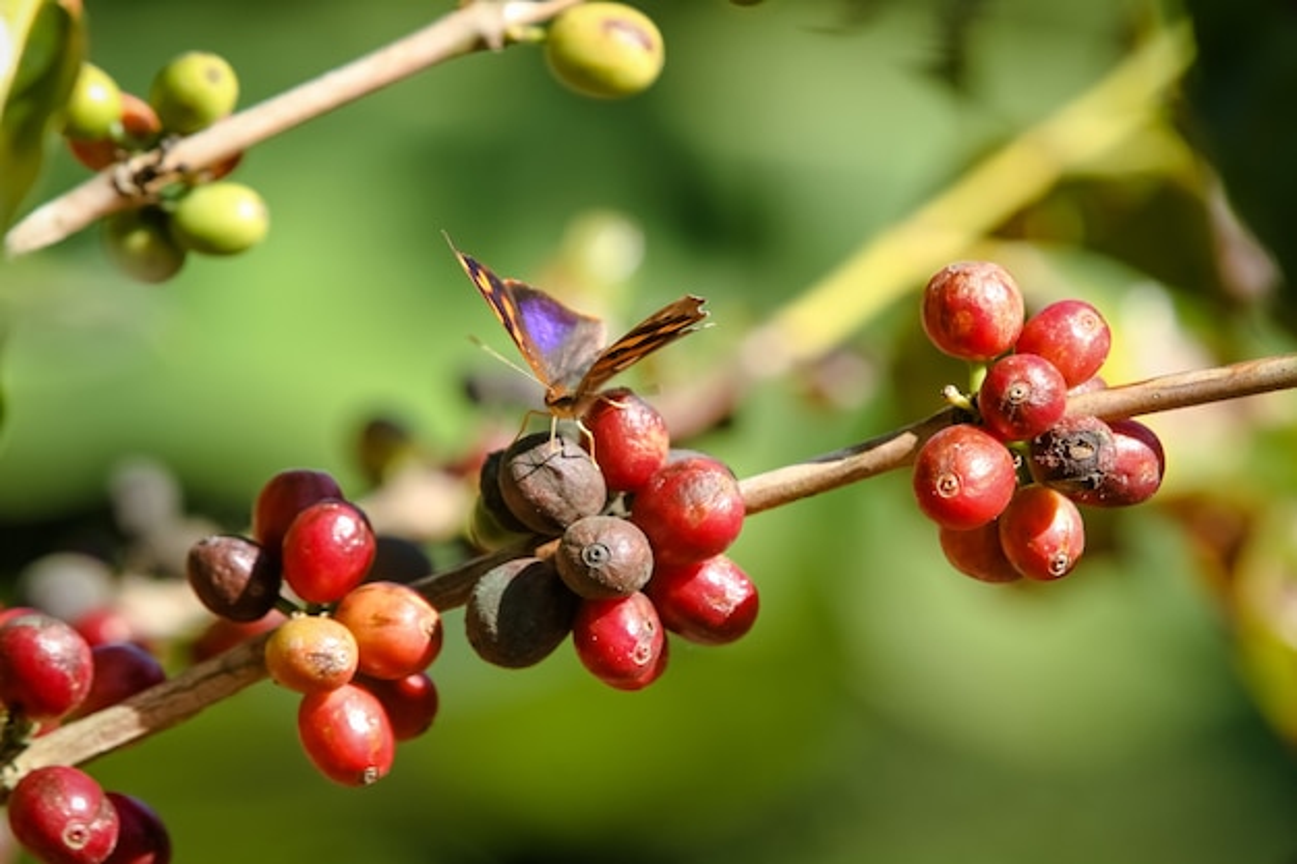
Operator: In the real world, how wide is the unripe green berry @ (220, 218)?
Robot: The unripe green berry @ (220, 218): about 1.0cm.
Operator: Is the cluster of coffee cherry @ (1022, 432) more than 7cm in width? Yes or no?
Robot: No.
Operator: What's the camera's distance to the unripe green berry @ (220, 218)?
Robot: 41.7cm from the camera.
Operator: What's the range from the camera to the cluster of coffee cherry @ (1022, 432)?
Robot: It's about 36.7cm away.
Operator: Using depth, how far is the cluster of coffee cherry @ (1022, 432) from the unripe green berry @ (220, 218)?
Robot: roughly 12.5cm
